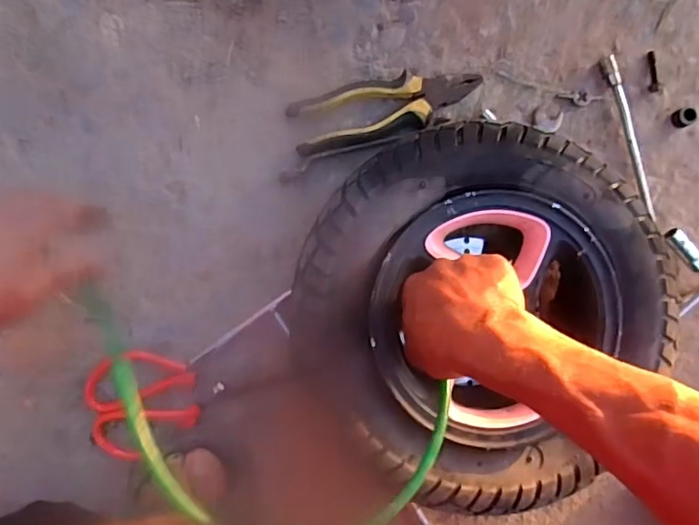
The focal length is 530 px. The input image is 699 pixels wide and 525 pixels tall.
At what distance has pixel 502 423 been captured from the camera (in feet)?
1.49

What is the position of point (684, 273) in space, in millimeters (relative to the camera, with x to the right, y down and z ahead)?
(356, 12, 564)

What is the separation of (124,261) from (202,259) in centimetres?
7.3

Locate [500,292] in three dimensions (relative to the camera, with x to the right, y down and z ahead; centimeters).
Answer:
(10.5, 2.1, 37.0)

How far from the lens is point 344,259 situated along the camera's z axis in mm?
436

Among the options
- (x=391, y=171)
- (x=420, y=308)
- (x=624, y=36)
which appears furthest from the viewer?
(x=624, y=36)

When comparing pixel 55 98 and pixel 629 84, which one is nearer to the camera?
pixel 55 98

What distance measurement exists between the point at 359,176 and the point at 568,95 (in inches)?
10.33

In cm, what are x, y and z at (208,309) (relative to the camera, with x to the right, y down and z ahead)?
(-13.8, 4.6, 51.8)

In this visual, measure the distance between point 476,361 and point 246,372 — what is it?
268 mm

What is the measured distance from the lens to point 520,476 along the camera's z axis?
45.8 centimetres

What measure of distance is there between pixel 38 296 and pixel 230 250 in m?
0.21

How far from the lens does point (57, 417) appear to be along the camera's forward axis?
1.663 feet

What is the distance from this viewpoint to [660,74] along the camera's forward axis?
566mm

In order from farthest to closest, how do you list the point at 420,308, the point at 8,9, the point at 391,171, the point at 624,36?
the point at 624,36 > the point at 8,9 > the point at 391,171 > the point at 420,308

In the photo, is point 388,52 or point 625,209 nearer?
point 625,209

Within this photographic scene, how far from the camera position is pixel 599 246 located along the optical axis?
460mm

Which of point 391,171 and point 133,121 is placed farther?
point 133,121

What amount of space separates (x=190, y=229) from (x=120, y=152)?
0.319ft

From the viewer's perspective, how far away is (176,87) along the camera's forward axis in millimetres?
515

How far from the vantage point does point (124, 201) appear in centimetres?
50.7

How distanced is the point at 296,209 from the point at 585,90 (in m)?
0.33

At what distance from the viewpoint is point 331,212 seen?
1.460ft
